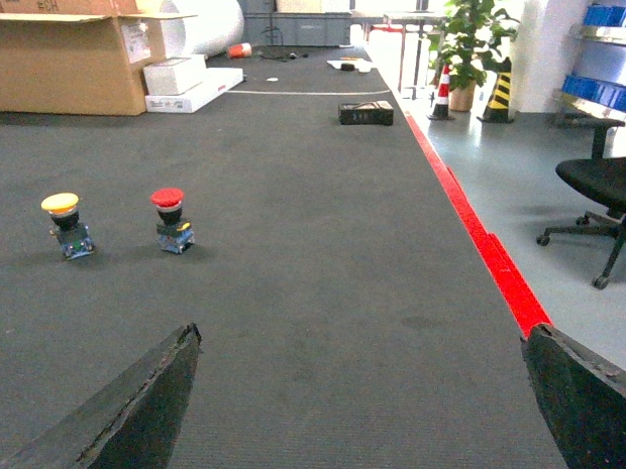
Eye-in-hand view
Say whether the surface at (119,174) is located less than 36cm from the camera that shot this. nope
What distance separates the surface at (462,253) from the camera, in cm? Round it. 54cm
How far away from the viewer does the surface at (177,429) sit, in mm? 89mm
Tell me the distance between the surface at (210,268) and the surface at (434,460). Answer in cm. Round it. 33cm
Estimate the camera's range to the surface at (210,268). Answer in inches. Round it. 20in
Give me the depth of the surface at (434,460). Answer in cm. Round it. 29cm
